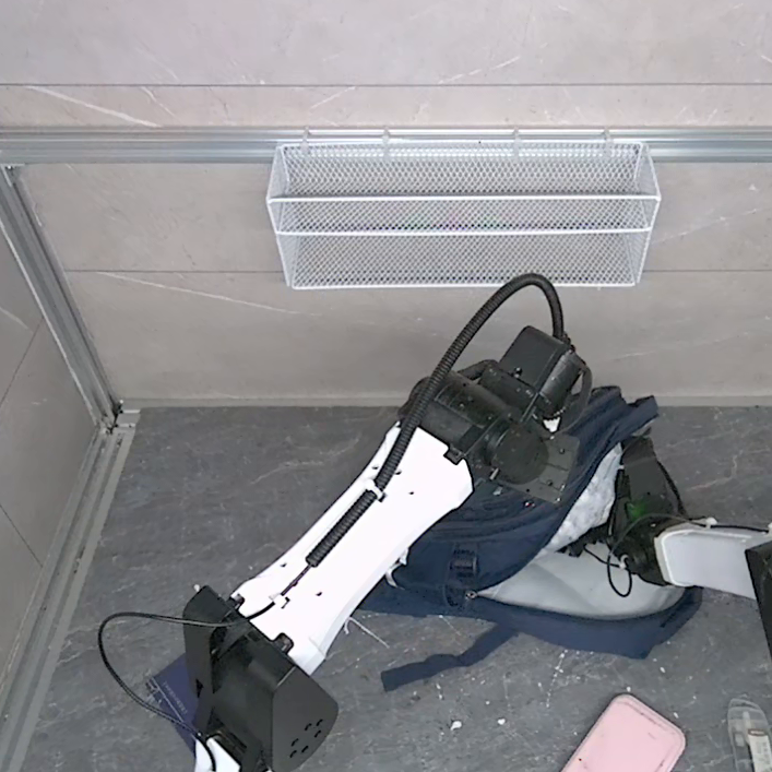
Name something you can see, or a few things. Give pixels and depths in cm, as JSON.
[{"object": "clear plastic ruler", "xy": [757, 756], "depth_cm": 87.1}, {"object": "white wire mesh basket", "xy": [333, 228], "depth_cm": 95.6}]
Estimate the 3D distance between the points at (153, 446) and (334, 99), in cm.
56.9
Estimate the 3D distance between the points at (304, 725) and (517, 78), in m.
0.726
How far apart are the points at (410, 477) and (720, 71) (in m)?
0.652
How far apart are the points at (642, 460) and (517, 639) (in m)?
0.278
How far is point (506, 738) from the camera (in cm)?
90.2
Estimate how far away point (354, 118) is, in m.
0.925
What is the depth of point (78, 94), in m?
0.906
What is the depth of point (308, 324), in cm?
116.2
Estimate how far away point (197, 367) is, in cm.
121.4
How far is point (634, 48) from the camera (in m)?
0.865
